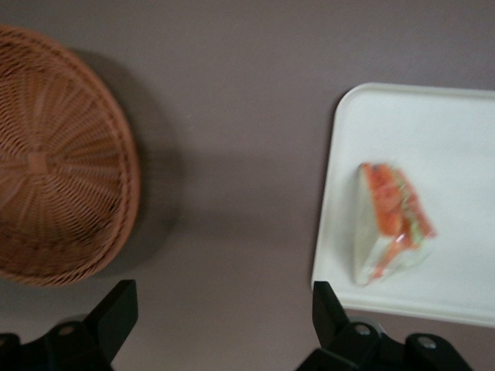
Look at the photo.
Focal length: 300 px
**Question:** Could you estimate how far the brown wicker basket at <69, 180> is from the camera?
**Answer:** about 372 millimetres

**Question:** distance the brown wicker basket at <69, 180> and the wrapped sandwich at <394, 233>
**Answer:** about 372 millimetres

